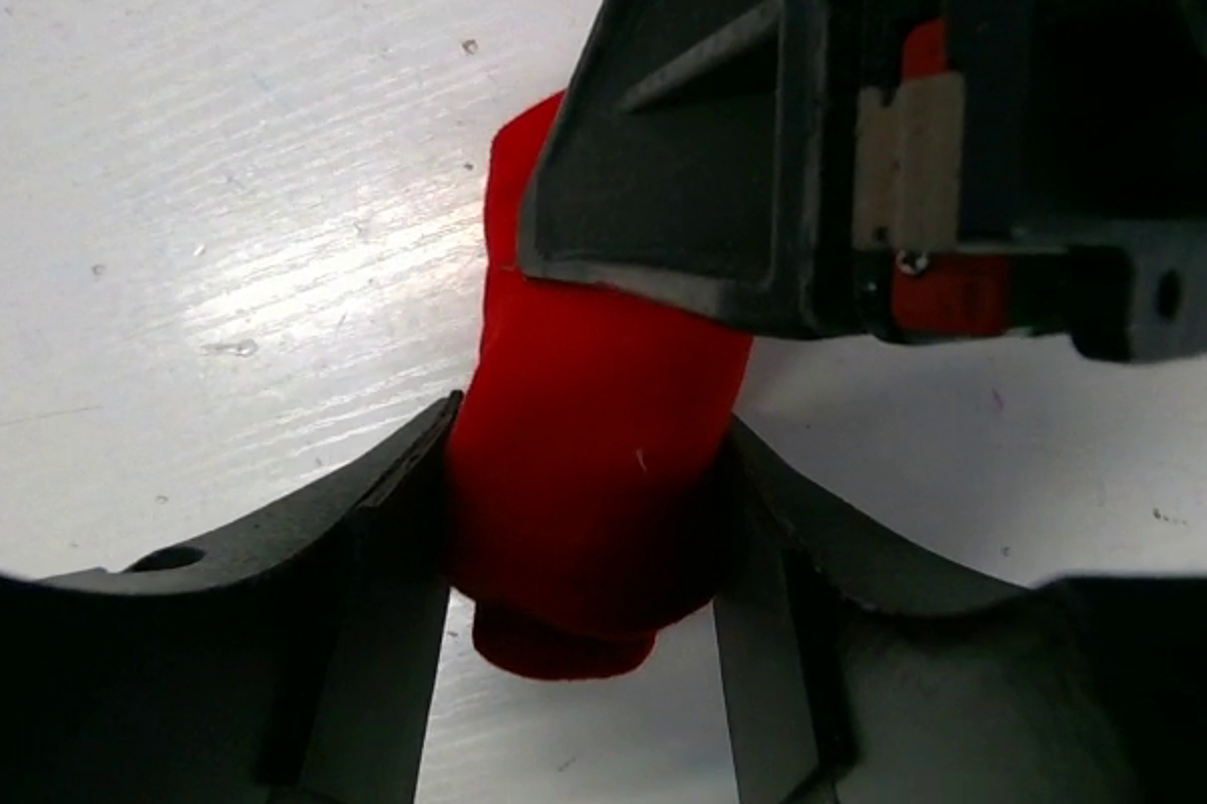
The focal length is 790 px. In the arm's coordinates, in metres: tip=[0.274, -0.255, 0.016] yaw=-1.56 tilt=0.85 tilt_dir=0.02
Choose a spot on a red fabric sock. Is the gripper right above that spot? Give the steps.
Red fabric sock: pixel (593, 417)
Spot straight below the gripper: (584, 420)
Error right in the picture ≈ 0.004 m
Error up in the picture ≈ 0.005 m
Picture right, in the arm's axes = (cos(yaw), sin(yaw)) = (cos(-1.56), sin(-1.56)) = (0.011, -1.000)
Picture up, in the arm's axes = (-sin(yaw), cos(yaw)) = (1.000, 0.011)
Move = error right × picture right + error up × picture up = 0.004 × (0.011, -1.000) + 0.005 × (1.000, 0.011) = (0.005, -0.004) m
Goal = tip + move = (0.274, -0.255) + (0.005, -0.004) = (0.279, -0.259) m
Length of the move = √(0.005² + (-0.004)²) = 0.006 m
Lined up (within 0.02 m)? 0.006 < 0.02, so yes
